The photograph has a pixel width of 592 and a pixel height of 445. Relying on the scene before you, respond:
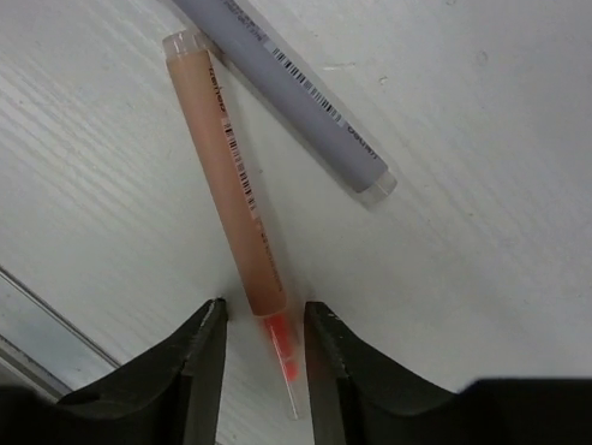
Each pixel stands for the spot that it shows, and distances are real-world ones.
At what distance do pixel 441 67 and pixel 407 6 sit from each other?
1.8 cm

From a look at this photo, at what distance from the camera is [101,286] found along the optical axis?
0.144m

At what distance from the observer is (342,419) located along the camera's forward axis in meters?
0.063

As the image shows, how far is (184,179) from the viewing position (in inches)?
5.37

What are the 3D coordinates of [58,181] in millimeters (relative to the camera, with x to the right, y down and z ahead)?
(-70, -12, 134)

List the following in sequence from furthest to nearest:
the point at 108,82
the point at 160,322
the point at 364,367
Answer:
the point at 160,322, the point at 108,82, the point at 364,367

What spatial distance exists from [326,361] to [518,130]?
0.088m

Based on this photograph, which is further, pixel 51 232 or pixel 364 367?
pixel 51 232

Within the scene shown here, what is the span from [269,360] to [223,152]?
0.070m

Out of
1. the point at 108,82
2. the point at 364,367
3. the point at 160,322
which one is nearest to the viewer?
the point at 364,367

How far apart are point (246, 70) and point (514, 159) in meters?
0.080

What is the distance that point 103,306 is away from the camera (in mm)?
146

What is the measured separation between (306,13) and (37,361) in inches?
5.56

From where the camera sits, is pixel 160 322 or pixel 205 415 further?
pixel 160 322

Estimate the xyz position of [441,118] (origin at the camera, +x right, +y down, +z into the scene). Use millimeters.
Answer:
(40, -29, 135)

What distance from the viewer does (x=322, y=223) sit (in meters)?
0.142

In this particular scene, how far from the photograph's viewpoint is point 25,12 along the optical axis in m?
0.122

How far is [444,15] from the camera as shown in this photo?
0.421 ft

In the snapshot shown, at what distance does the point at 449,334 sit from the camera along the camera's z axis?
0.154 metres

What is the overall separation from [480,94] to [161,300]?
11.1 centimetres

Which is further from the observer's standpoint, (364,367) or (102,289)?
(102,289)

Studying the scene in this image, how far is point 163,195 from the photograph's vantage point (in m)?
0.137

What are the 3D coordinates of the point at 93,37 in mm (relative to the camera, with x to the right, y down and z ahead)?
(-54, -49, 125)
